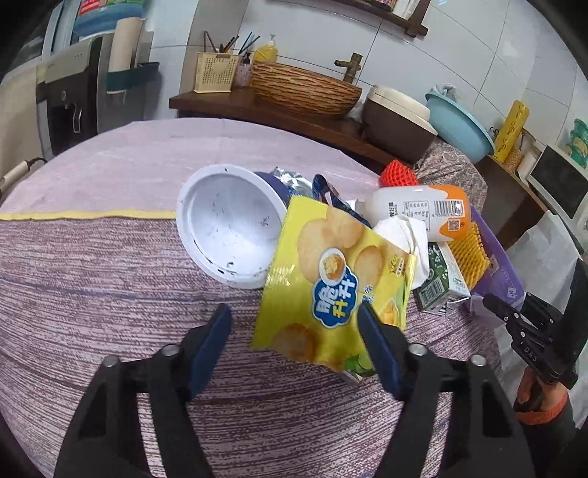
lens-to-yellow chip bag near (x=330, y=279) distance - 128 millimeters
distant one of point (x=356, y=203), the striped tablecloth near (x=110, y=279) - point (x=356, y=203)
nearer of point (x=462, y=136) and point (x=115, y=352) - point (x=115, y=352)
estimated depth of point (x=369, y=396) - 136 millimeters
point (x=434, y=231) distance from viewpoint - 191 millimeters
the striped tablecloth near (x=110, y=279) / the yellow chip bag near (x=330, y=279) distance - 167 millimeters
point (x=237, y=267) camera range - 177 millimeters
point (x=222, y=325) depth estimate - 95 millimeters
